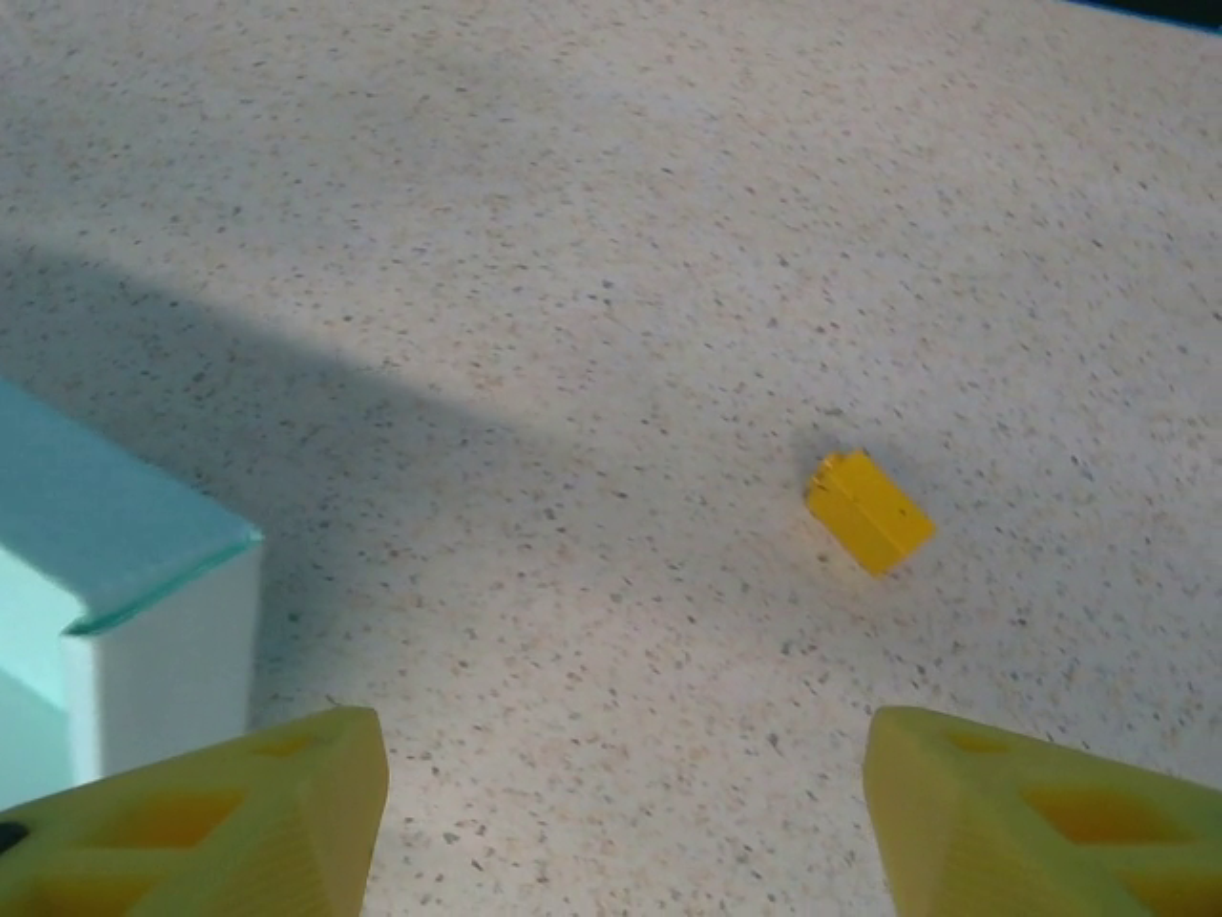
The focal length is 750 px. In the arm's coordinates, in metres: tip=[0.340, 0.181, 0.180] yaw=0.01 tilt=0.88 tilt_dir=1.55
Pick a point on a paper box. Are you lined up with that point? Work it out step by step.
Paper box: at (128, 574)
Spot straight below the gripper: (603, 781)
Error right in the image ≈ -0.088 m
Error up in the image ≈ 0.032 m
Image right, in the arm's axes = (cos(yaw), sin(yaw)) = (cos(0.01), sin(0.01)) = (1.000, 0.010)
Image up, in the arm's axes = (-sin(yaw), cos(yaw)) = (-0.010, 1.000)
Move = error right * image right + error up * image up = -0.088 * (1.000, 0.010) + 0.032 * (-0.010, 1.000) = (-0.088, 0.031) m
Goal = tip + move = (0.340, 0.181) + (-0.088, 0.031) = (0.252, 0.212) m
Distance to move = sqrt((-0.088)^2 + 0.031^2) = 0.093 m
Lined up (within 0.02 m)? 0.093 >= 0.02, so no
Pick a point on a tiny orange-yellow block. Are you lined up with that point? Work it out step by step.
Tiny orange-yellow block: at (881, 526)
Spot straight below the gripper: (603, 781)
Error right in the image ≈ 0.093 m
Error up in the image ≈ 0.078 m
Image right, in the arm's axes = (cos(yaw), sin(yaw)) = (cos(0.01), sin(0.01)) = (1.000, 0.010)
Image up, in the arm's axes = (-sin(yaw), cos(yaw)) = (-0.010, 1.000)
Move = error right * image right + error up * image up = 0.093 * (1.000, 0.010) + 0.078 * (-0.010, 1.000) = (0.092, 0.079) m
Goal = tip + move = (0.340, 0.181) + (0.092, 0.079) = (0.432, 0.260) m
Distance to move = sqrt(0.092^2 + 0.079^2) = 0.121 m
Lined up (within 0.02 m)? 0.121 >= 0.02, so no
